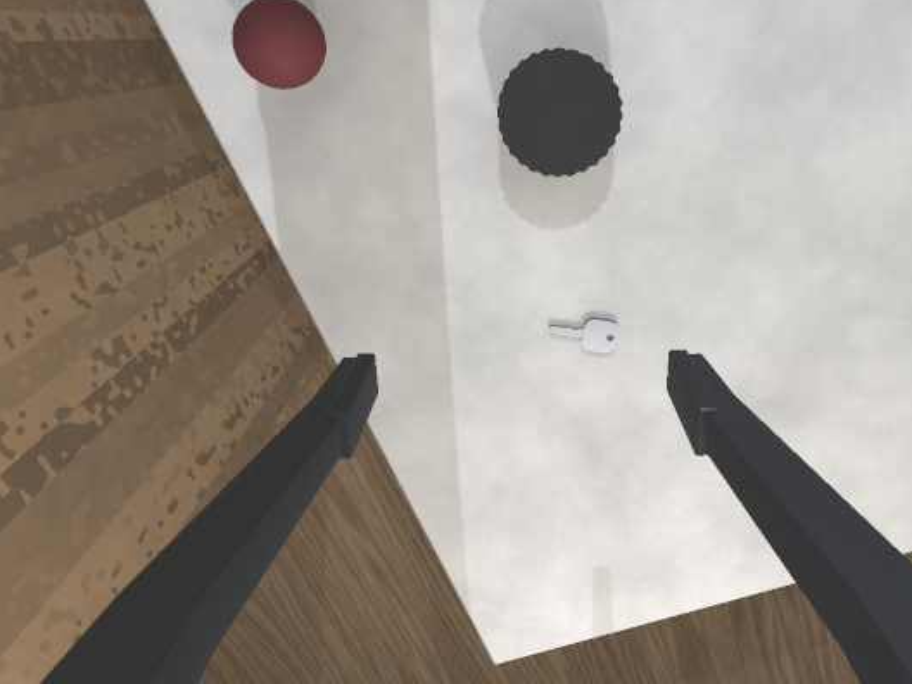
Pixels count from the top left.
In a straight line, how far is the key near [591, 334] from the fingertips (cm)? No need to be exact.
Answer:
roughly 18 cm
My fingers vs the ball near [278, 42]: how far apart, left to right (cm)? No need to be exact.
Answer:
left: 10 cm
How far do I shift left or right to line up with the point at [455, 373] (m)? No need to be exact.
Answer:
left: 0.04 m
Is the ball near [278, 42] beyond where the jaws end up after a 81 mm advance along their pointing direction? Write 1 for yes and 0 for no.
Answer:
1
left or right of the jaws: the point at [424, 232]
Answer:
left
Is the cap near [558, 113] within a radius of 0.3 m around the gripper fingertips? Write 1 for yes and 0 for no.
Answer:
1
